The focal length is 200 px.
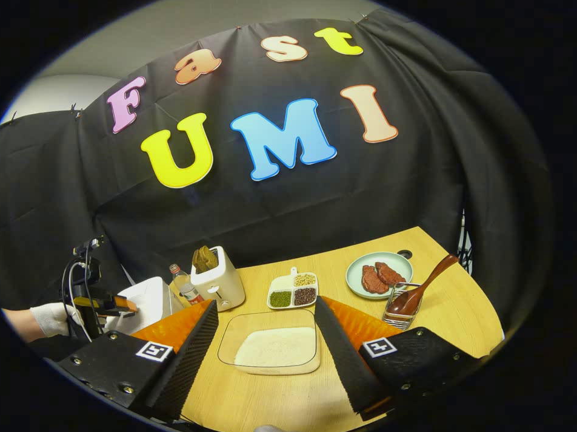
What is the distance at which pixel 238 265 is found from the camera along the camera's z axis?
84.7cm

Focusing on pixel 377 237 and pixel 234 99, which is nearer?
pixel 234 99

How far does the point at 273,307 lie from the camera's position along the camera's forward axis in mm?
515

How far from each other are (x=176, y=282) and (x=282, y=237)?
464 mm

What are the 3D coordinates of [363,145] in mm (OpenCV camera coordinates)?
(316, -325, 719)

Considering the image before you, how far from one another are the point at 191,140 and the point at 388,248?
0.88 m

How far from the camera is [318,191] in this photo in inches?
30.24

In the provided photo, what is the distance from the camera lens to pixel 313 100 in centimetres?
65.7

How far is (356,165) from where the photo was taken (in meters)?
0.74

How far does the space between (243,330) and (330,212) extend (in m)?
0.58

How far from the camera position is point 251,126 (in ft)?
2.20

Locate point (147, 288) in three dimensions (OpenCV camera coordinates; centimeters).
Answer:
(-45.0, 27.2, 47.8)

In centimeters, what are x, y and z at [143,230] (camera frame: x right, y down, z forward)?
(-69.9, 7.6, 77.1)

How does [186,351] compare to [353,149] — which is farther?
[353,149]

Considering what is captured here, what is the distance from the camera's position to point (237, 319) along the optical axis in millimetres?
473

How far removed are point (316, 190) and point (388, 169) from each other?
1.130ft

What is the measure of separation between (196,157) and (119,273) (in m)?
0.89

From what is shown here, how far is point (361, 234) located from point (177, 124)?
3.111 ft

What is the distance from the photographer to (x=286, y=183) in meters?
0.75

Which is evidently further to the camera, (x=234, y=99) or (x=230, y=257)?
(x=230, y=257)

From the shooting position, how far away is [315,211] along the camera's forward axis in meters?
0.79
